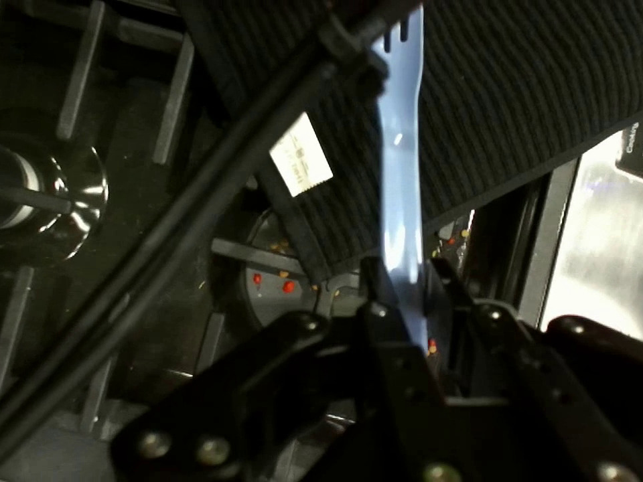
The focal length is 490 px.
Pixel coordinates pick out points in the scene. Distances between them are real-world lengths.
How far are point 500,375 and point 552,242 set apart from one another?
226 millimetres

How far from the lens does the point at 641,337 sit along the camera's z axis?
0.350m

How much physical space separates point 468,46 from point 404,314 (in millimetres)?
198

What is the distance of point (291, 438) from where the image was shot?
11.5 cm

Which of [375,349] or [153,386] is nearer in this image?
[375,349]

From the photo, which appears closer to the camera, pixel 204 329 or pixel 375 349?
pixel 375 349

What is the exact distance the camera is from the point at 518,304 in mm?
305

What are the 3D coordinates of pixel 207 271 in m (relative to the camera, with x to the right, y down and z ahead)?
(-0.084, 0.022, 0.361)

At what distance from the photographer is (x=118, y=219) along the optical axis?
14.15 inches

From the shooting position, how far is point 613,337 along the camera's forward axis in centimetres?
11.7

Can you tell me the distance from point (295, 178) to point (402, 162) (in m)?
0.118

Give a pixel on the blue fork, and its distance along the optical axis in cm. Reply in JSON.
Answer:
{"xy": [400, 161], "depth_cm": 17.5}

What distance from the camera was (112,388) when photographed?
0.349 m

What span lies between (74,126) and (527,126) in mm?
266

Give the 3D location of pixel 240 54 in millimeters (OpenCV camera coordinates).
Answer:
(-47, -109, 287)

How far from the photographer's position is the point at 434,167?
0.287 m

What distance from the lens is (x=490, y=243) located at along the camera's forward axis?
353 mm

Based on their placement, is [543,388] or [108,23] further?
[108,23]
